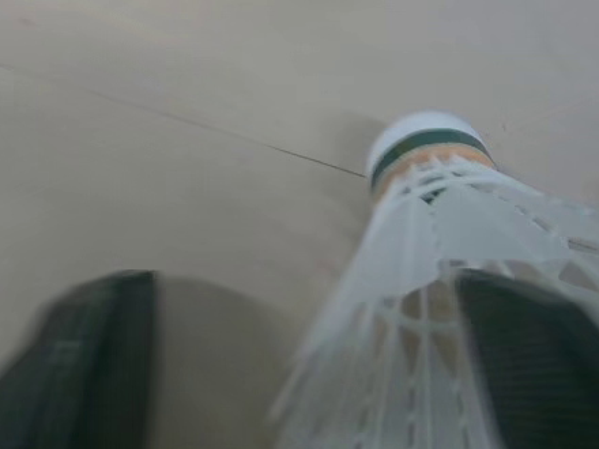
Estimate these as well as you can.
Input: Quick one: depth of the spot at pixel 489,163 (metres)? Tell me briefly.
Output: Around 0.119 m.
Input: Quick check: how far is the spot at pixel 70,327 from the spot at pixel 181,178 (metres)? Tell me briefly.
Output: Estimated: 0.065 m.
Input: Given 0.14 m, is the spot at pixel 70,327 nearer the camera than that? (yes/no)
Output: yes
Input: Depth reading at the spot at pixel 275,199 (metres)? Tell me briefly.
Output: 0.127 m from the camera.
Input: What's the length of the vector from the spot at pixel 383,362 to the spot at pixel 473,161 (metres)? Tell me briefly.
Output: approx 0.047 m
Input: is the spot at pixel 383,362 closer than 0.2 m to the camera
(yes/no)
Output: yes
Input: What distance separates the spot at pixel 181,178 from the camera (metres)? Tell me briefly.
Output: Somewhere near 0.126 m.
